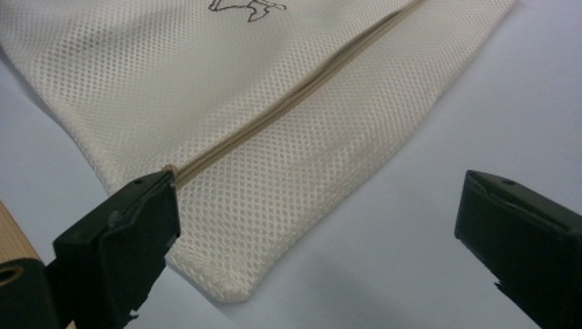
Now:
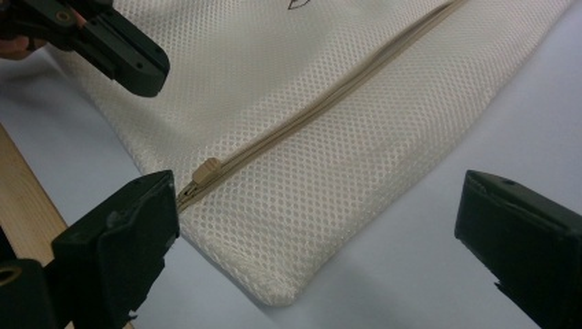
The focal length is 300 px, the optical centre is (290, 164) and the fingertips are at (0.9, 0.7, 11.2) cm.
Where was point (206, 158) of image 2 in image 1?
[164, 165]
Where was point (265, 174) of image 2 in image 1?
[221, 178]
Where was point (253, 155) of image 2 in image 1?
[210, 160]
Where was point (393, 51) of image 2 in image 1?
[346, 56]
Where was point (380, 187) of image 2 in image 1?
[332, 184]
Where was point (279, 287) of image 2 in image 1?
[231, 283]
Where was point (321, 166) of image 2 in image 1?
[275, 167]
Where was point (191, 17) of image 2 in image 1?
[154, 32]
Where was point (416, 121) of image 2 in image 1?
[365, 120]
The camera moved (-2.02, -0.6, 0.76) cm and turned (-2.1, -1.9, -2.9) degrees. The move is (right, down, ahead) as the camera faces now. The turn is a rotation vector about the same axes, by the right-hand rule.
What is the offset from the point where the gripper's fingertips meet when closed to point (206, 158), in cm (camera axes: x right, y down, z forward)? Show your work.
Same point in image 1: (164, 165)
Lens distortion: small
Without the rotation = (164, 165) rotated by (2.1, 1.9, 2.9) degrees = (176, 148)
Shift in x = 176 - 206 = -30 px
Pixels from centre = 176 - 290 = -114 px
Depth = (focal length * move right - pixels from centre * move ahead) / shift = (300 * (-2.02) - (-114) * 0.76) / (-30) = (-606 - (-86.64)) / (-30) = -519.36 / (-30) = 17.3 cm
Right of the camera = (x - centre x) * depth / focal length = (206 - 290) * 17.3 / 300 = -4.8 cm
Down from the camera = (y - centre y) * depth / focal length = (158 - 164) * 17.3 / 300 = -0.3 cm
Offset = (right, down, depth) - fingertips = (-4.8, -0.3, 17.3) - (0.9, 0.7, 11.2) = (-5.7, -1.0, 6.1) cm
Would the fingertips close on that exact spot? no
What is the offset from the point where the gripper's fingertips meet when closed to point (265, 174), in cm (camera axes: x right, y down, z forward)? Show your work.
Same point in image 1: (221, 178)
Lens distortion: small
Without the rotation = (221, 178) rotated by (2.1, 1.9, 2.9) degrees = (231, 164)
Shift in x = 231 - 265 = -34 px
Pixels from centre = 231 - 290 = -59 px
Depth = (focal length * move right - pixels from centre * move ahead) / shift = (300 * (-2.02) - (-59) * 0.76) / (-34) = (-606 - (-44.84)) / (-34) = -561.16 / (-34) = 16.5 cm
Right of the camera = (x - centre x) * depth / focal length = (265 - 290) * 16.5 / 300 = -1.4 cm
Down from the camera = (y - centre y) * depth / focal length = (174 - 164) * 16.5 / 300 = 0.6 cm
Offset = (right, down, depth) - fingertips = (-1.4, 0.6, 16.5) - (0.9, 0.7, 11.2) = (-2.3, -0.1, 5.3) cm
Would the fingertips close on that exact spot? no
